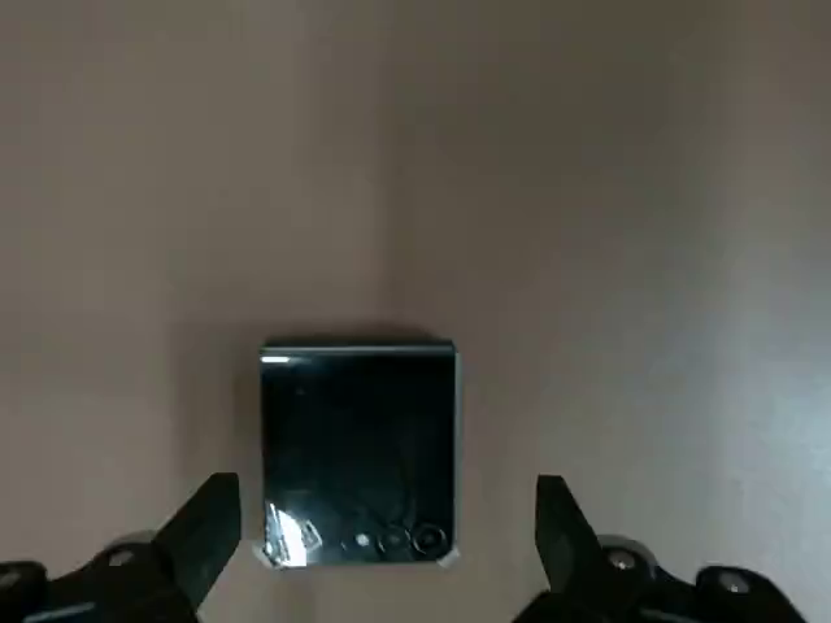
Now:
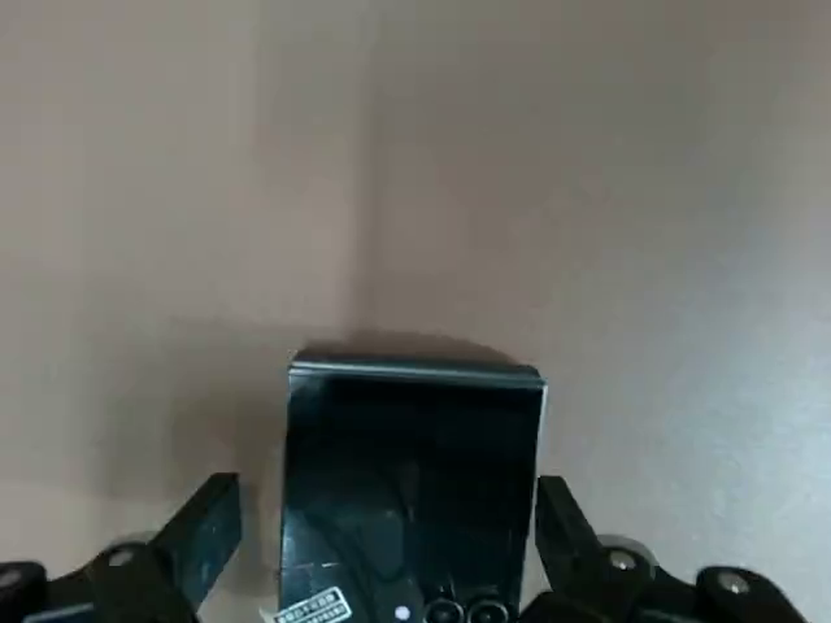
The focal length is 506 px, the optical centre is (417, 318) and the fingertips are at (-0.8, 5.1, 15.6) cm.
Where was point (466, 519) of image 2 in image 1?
[406, 463]
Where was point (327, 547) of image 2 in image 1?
[301, 492]
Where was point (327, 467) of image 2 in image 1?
[296, 428]
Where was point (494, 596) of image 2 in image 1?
[433, 520]
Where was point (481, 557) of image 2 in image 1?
[420, 493]
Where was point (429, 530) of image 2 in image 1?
[379, 472]
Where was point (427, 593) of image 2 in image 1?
[381, 522]
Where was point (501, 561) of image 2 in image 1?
[437, 495]
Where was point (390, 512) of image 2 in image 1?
[347, 461]
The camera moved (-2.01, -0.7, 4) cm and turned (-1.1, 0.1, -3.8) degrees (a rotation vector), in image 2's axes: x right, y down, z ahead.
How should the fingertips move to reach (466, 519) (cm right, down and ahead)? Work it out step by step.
Same point in image 1: (406, 463)
Lens distortion: small
Without the rotation = (406, 463) rotated by (1.1, -0.1, 3.8) degrees = (396, 451)
Parallax in x = 396 − 466 = -70 px
Pixels from centre = 396 − 417 = -21 px
Depth = (focal length × move right − pixels from centre × move ahead) / parallax = (506 × (-2.01) − (-21) × 4) / (-70) = (-1017.06 − (-84)) / (-70) = -933.06 / (-70) = 13.3 cm
Right of the camera = (x − centre x) × depth / focal length = (466 − 417) × 13.3 / 506 = 1.3 cm
Down from the camera = (y − centre y) × depth / focal length = (519 − 318) × 13.3 / 506 = 5.3 cm
From the fingertips = (right, down, depth) − fingertips = (1.3, 5.3, 13.3) − (-0.8, 5.1, 15.6) = (2.1, 0.2, -2.3) cm
Is that point where the fingertips would close? maybe
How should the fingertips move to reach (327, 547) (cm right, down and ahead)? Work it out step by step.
Same point in image 1: (301, 492)
Lens distortion: small
Without the rotation = (301, 492) rotated by (1.1, -0.1, 3.8) degrees = (290, 473)
Parallax in y = 473 − 547 = -74 px
Pixels from centre = 473 − 318 = 155 px
Depth = (focal length × move down − pixels from centre × move ahead) / parallax = (506 × (-0.7) − 155 × 4) / (-74) = (-354.2 − 620) / (-74) = -974.2 / (-74) = 13.2 cm
Right of the camera = (x − centre x) × depth / focal length = (327 − 417) × 13.2 / 506 = -2.3 cm
Down from the camera = (y − centre y) × depth / focal length = (547 − 318) × 13.2 / 506 = 6.0 cm
From the fingertips = (right, down, depth) − fingertips = (-2.3, 6.0, 13.2) − (-0.8, 5.1, 15.6) = (-1.5, 0.9, -2.4) cm
Is that point where the fingertips would close? maybe
